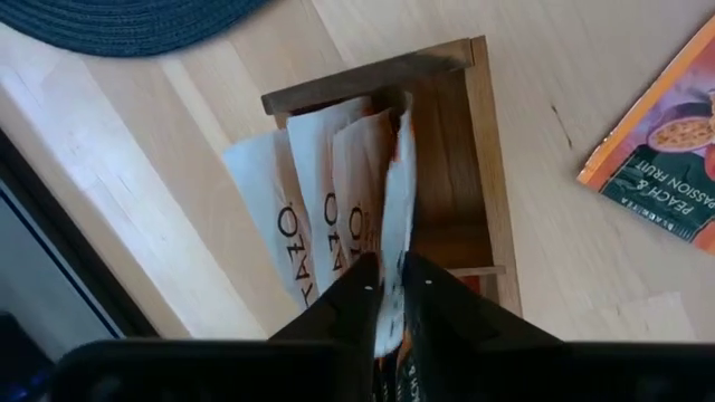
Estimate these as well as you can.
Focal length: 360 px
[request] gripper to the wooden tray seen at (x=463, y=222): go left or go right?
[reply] Hmm, right.
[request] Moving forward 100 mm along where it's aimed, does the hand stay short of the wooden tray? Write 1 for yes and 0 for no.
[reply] 0
